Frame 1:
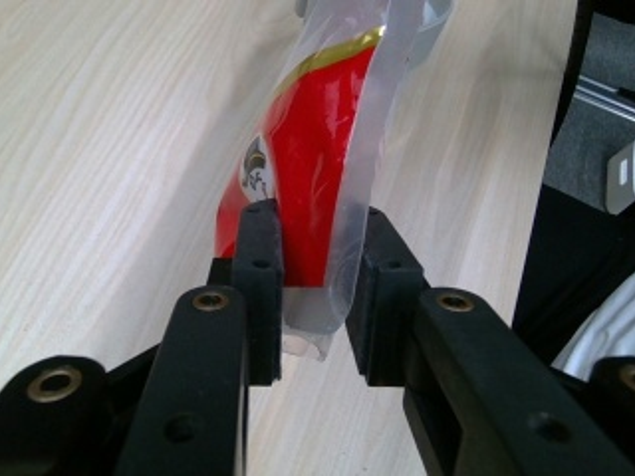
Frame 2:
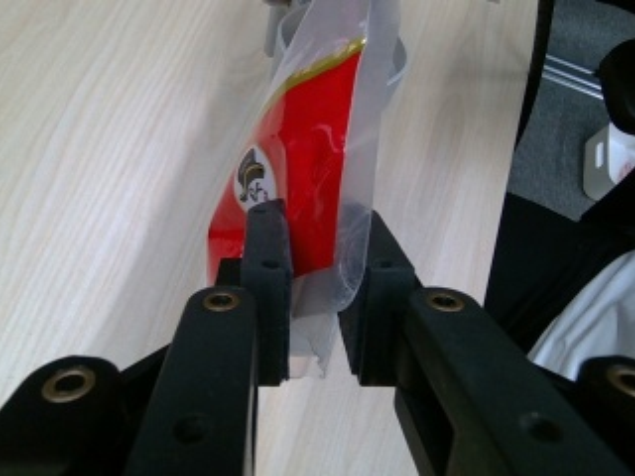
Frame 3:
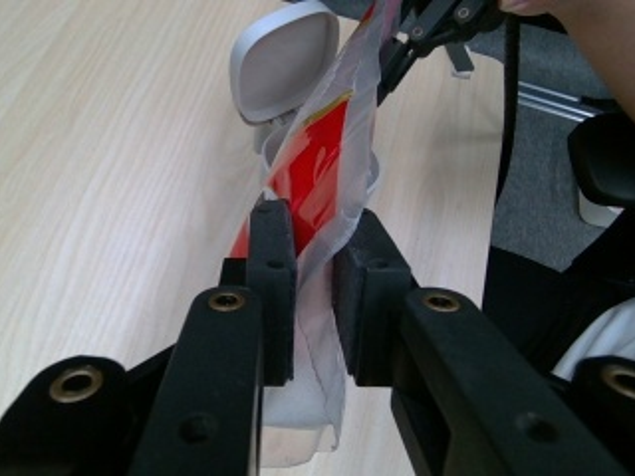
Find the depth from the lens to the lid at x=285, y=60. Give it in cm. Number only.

27.0

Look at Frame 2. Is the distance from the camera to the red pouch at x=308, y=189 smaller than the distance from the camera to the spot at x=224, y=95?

yes

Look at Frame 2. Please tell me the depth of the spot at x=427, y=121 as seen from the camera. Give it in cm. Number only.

38.8

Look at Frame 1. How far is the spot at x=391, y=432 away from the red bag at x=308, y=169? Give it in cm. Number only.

22.2

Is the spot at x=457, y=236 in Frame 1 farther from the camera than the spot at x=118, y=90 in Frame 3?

no

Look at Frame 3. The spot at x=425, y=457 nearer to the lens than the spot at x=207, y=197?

yes

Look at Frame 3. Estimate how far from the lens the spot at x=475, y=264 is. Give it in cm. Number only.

40.1

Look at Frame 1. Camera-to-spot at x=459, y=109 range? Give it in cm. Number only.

36.4

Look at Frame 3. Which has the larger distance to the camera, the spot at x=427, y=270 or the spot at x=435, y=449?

spot at x=427, y=270

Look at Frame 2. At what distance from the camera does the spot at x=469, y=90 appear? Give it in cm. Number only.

40.7

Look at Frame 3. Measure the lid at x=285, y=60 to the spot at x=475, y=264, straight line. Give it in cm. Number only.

24.9

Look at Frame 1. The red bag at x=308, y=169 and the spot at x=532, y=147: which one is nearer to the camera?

red bag at x=308, y=169

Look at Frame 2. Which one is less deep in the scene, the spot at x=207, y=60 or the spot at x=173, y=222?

spot at x=173, y=222

